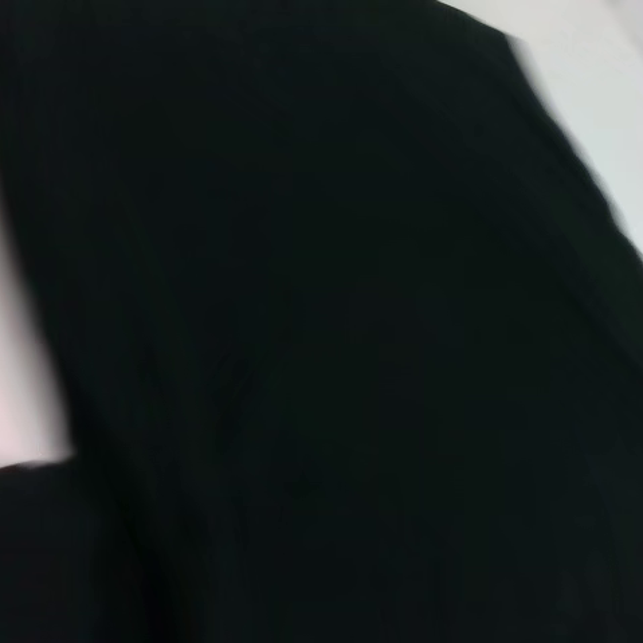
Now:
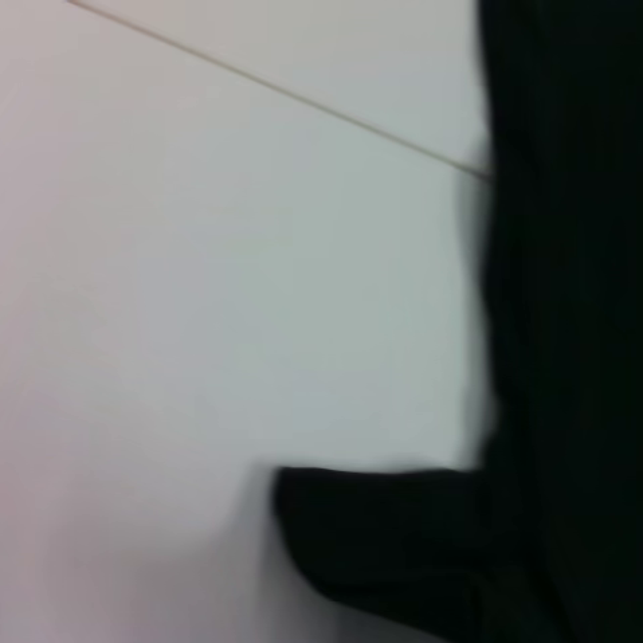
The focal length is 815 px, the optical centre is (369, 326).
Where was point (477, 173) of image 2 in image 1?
out of view
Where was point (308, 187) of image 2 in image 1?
out of view
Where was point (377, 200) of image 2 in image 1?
out of view
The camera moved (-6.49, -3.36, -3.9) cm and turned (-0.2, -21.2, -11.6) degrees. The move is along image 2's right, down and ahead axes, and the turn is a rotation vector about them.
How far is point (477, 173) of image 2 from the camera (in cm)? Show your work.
Match in image 1: out of view, so can't triangulate
Depth ≈ 39.1 cm
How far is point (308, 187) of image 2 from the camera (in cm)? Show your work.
Match in image 1: out of view, so can't triangulate
Depth ≈ 34.1 cm
